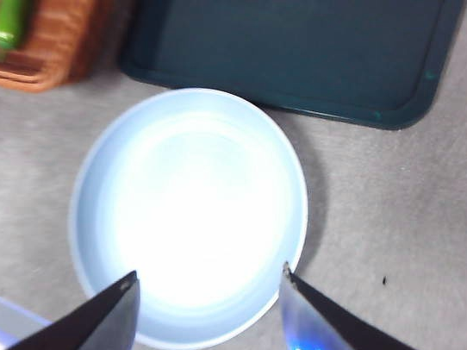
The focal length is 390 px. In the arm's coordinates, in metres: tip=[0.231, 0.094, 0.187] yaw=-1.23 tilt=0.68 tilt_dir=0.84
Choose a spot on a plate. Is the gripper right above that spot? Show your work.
Plate: at (186, 215)
Where the gripper would land: (294, 295)
Gap right in the image ≈ -0.087 m
Gap up in the image ≈ 0.063 m
Image right, in the arm's axes = (cos(yaw), sin(yaw)) = (cos(-1.23), sin(-1.23)) = (0.334, -0.942)
Image up, in the arm's axes = (-sin(yaw), cos(yaw)) = (0.942, 0.334)
Move = gap right × image right + gap up × image up = -0.087 × (0.334, -0.942) + 0.063 × (0.942, 0.334) = (0.030, 0.103) m
Target = tip + move = (0.231, 0.094) + (0.030, 0.103) = (0.261, 0.197) m
Distance to move = √(0.030² + 0.103²) = 0.107 m
Lined up (within 0.02 m)? 0.107 ≥ 0.02, so no
